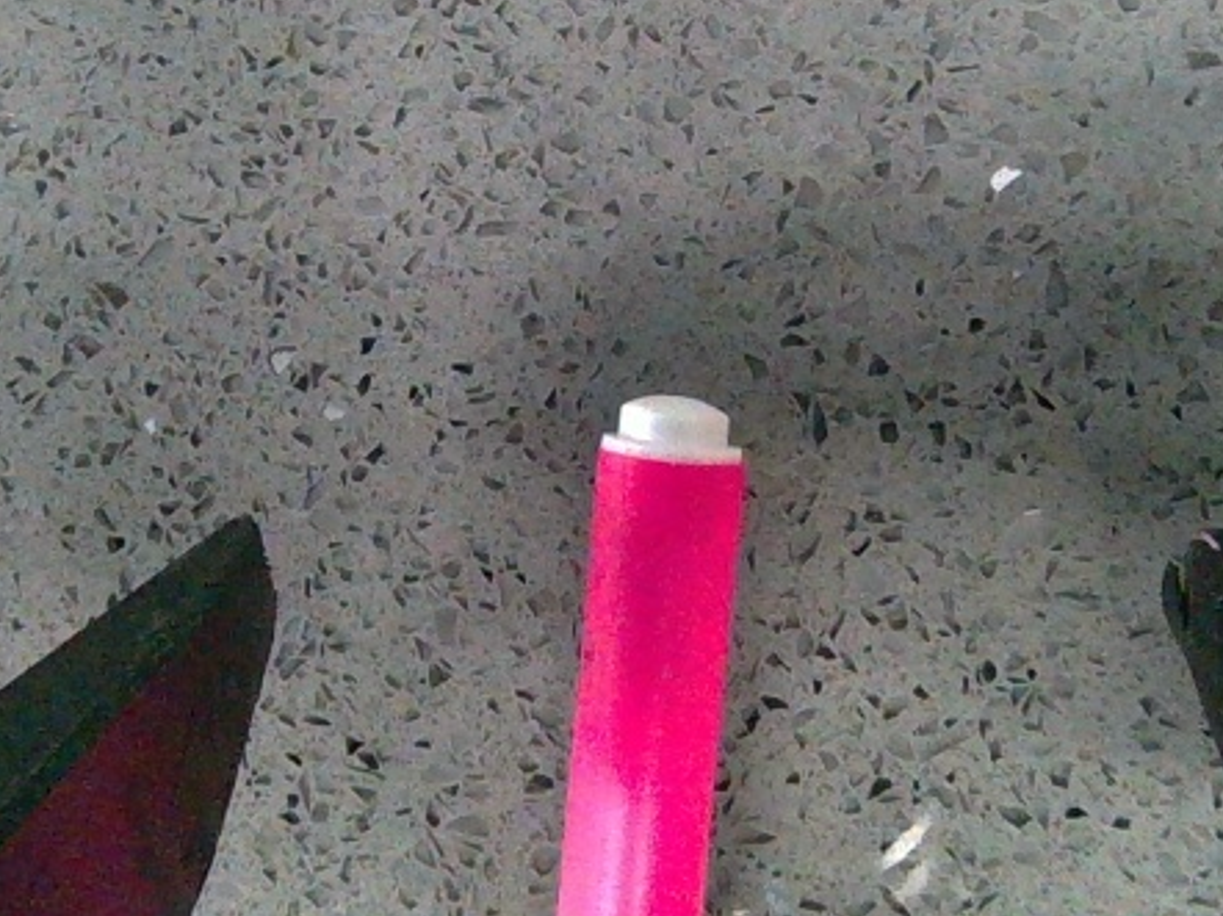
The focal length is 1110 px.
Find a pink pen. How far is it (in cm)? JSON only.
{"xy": [668, 505], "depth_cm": 11.0}
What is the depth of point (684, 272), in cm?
12.3
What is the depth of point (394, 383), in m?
0.128
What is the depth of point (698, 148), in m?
0.123
